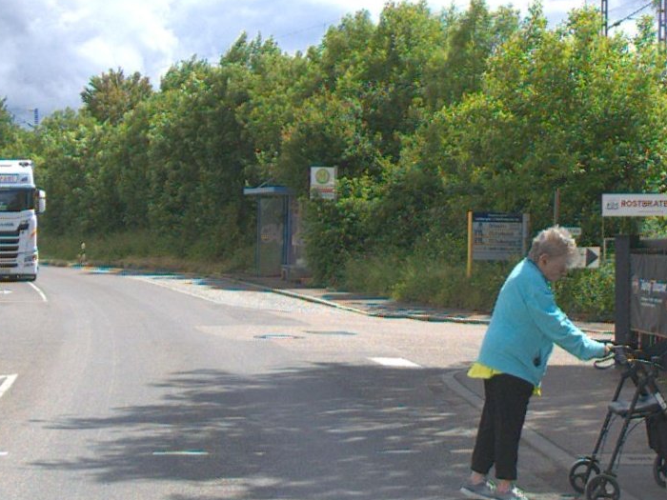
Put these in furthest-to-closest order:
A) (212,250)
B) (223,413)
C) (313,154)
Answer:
(212,250) > (313,154) > (223,413)

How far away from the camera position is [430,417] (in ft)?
41.6

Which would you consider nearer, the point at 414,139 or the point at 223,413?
the point at 223,413

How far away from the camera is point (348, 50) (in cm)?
5080

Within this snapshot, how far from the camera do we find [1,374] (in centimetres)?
1661

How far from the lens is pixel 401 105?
4703 centimetres

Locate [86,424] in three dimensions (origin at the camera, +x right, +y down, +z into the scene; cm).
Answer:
(-199, 134, 1237)

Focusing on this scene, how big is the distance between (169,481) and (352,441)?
2125 mm

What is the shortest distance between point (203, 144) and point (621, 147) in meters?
27.5

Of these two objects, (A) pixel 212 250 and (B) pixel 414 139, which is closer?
(B) pixel 414 139

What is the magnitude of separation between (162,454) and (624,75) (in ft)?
89.6

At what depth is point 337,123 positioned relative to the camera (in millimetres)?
46070

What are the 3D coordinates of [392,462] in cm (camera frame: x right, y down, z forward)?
(39, 136, 1037)

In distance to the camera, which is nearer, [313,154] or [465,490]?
[465,490]

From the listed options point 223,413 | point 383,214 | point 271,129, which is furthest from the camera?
point 271,129

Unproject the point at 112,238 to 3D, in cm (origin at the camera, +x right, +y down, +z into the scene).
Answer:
(-1145, -56, 7950)

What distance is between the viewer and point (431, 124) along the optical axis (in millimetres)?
43828

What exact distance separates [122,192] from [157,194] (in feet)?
15.1

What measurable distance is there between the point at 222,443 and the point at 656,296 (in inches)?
260

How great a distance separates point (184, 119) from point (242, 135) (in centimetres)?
701

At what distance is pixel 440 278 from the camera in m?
36.8

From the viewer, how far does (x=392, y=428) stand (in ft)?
39.8

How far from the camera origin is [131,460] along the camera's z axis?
34.2 feet
